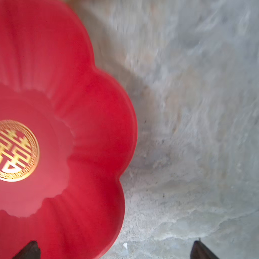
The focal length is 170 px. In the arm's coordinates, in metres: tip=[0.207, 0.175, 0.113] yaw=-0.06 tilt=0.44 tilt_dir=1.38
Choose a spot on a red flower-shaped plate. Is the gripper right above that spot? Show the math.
Red flower-shaped plate: pixel (64, 70)
Spot straight below the gripper: (107, 212)
Error right in the image: about -0.039 m
Error up in the image: about 0.122 m
Image right, in the arm's axes = (cos(yaw), sin(yaw)) = (cos(-0.06), sin(-0.06)) = (0.998, -0.060)
Image up, in the arm's axes = (-sin(yaw), cos(yaw)) = (0.060, 0.998)
Move = error right * image right + error up * image up = -0.039 * (0.998, -0.060) + 0.122 * (0.060, 0.998) = (-0.032, 0.124) m
Goal = tip + move = (0.207, 0.175) + (-0.032, 0.124) = (0.175, 0.299) m
Distance to move = sqrt((-0.032)^2 + 0.124^2) = 0.128 m
Lined up (within 0.02 m)? 0.128 >= 0.02, so no
